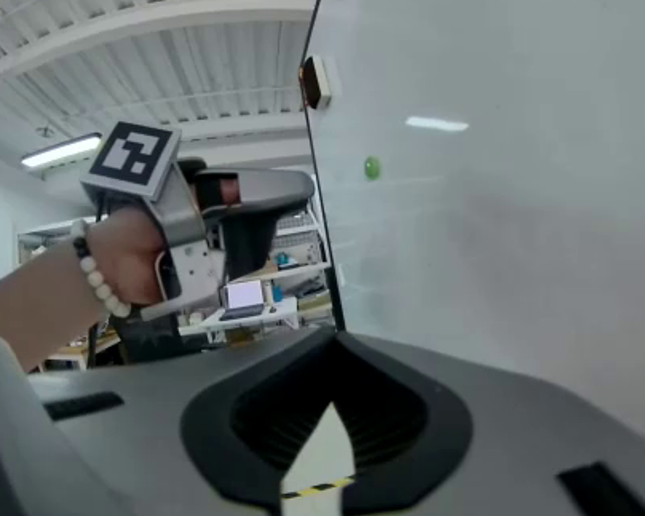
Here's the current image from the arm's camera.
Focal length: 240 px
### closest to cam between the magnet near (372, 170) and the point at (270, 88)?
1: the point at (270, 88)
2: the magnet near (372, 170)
2

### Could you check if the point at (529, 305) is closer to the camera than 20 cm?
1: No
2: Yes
2

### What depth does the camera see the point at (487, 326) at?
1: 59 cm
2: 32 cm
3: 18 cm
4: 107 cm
3

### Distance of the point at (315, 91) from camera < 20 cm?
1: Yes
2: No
2

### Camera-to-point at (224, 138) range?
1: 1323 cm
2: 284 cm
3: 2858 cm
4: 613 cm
2

